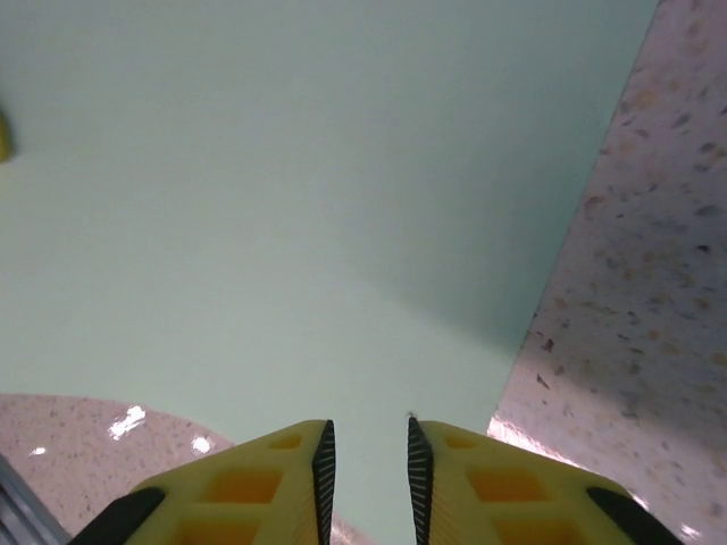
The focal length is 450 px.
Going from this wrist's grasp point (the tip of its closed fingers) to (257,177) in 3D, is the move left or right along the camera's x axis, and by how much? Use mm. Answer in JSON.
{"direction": "left", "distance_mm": 40}

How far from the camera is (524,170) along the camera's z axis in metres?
0.113

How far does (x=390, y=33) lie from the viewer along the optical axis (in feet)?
0.417

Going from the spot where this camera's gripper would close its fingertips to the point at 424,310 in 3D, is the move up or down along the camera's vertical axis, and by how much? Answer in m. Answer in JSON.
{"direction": "up", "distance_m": 0.025}

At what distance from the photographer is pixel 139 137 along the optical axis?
0.189 meters

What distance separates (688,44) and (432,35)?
0.060m

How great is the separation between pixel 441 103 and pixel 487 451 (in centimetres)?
9.1

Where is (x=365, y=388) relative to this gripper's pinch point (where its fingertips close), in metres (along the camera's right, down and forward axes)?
(-0.001, 0.002, 0.053)

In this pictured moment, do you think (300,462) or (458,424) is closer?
(300,462)

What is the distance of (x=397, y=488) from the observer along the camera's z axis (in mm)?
144

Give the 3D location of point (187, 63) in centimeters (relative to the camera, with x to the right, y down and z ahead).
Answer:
(-6.8, -8.2, 16.9)

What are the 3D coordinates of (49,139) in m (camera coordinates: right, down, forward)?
(-0.160, -0.070, 0.223)

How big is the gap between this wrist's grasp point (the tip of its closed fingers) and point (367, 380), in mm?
52

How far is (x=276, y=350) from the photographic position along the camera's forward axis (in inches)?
6.44

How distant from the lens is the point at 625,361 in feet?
0.351

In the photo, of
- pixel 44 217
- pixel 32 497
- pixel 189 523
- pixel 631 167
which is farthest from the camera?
pixel 32 497

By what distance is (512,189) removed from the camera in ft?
0.378

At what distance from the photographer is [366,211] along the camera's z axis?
0.138m

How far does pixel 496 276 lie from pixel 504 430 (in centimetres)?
4.4

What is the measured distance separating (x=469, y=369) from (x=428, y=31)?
9.5 centimetres

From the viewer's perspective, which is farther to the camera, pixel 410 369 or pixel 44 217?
pixel 44 217

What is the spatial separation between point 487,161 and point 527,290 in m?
0.035

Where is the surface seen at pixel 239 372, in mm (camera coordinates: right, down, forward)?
(-50, 38, 175)

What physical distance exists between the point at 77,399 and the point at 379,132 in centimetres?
22.4

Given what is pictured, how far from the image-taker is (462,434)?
0.263 feet

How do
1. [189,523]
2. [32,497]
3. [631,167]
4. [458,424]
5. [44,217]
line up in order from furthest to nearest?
[32,497] → [44,217] → [458,424] → [631,167] → [189,523]

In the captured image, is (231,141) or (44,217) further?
(44,217)
